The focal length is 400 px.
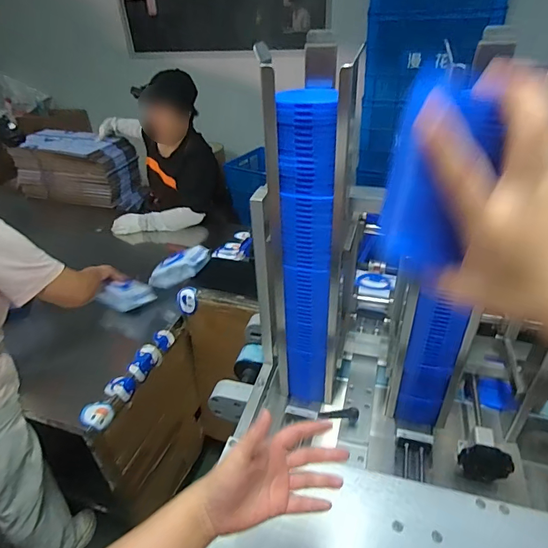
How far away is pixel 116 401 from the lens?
3.307 ft

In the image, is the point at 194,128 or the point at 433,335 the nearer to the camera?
the point at 433,335

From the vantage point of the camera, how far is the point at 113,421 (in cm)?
100.8

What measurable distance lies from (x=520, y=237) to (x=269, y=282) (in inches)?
17.68

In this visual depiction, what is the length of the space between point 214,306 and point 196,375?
12.54 inches

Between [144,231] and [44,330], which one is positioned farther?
[144,231]

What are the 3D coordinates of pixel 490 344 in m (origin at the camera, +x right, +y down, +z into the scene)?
(0.403, 0.132, 0.735)

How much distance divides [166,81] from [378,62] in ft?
5.343

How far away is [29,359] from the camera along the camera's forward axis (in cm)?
120.8

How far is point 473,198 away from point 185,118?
161.7 centimetres

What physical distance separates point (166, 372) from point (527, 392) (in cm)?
93.5

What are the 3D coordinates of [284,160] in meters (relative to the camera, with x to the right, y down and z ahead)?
(0.014, -0.142, 0.503)

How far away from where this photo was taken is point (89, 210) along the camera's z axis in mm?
2080

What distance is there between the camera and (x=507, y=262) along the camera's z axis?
24.7 cm

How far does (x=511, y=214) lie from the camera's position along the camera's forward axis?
23.5 cm

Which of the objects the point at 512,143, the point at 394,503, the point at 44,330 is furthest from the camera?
the point at 44,330

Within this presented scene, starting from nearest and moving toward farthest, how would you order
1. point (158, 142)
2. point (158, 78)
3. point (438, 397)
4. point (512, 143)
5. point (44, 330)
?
point (512, 143), point (438, 397), point (44, 330), point (158, 78), point (158, 142)

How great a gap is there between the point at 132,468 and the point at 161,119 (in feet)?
4.140

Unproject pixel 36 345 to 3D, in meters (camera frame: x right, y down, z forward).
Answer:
(-0.724, 0.219, 1.223)

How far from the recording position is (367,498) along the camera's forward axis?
553 mm

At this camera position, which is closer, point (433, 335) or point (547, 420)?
point (433, 335)

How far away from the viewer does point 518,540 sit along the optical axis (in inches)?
19.86

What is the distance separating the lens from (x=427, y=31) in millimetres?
2362
